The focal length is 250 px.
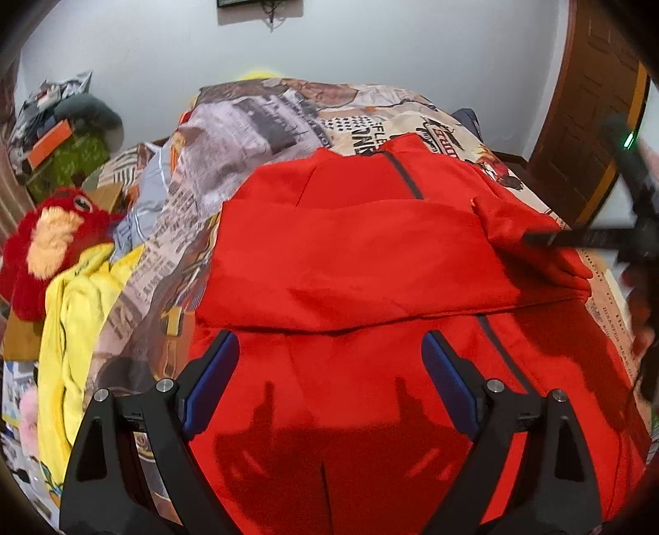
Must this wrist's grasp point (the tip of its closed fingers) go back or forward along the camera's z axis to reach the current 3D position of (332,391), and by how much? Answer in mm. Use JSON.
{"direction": "forward", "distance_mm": 44}

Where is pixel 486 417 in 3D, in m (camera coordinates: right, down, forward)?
(0.048, 0.047, 0.056)

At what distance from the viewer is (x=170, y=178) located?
1.206 feet

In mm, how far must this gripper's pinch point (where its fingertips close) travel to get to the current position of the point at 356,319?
85

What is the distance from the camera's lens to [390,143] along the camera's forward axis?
40.1cm

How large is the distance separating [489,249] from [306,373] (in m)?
0.231

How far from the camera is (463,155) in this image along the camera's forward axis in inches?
18.42

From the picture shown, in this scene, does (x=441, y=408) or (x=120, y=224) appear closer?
(x=441, y=408)

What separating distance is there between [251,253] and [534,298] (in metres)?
0.322

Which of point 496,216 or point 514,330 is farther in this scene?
point 496,216

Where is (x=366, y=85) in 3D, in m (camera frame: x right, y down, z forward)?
(0.103, -0.516, 0.586)

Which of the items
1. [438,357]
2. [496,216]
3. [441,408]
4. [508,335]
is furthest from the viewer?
[496,216]

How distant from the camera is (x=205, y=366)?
80mm

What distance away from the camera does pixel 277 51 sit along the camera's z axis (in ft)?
2.960

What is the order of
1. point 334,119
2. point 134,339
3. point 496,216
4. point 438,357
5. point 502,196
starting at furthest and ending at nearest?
point 334,119 > point 502,196 > point 496,216 > point 134,339 > point 438,357

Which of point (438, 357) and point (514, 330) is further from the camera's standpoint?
point (514, 330)

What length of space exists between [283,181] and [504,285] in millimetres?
312

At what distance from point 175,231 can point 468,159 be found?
59.5cm

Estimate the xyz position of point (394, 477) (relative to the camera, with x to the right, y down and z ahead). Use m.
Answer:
(0.044, 0.146, 0.124)

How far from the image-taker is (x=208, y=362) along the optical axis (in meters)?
0.082

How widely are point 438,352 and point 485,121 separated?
6.426 ft

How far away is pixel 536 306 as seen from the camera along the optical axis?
0.661 feet

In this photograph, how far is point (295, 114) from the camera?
0.462 m

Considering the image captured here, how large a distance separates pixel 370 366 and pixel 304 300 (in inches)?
3.41

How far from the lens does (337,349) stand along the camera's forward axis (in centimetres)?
19.8

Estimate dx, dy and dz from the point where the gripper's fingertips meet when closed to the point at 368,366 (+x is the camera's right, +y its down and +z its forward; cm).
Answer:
(3.0, 4.5, 5.5)

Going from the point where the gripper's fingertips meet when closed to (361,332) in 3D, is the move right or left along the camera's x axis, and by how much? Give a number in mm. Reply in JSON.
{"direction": "right", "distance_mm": 26}
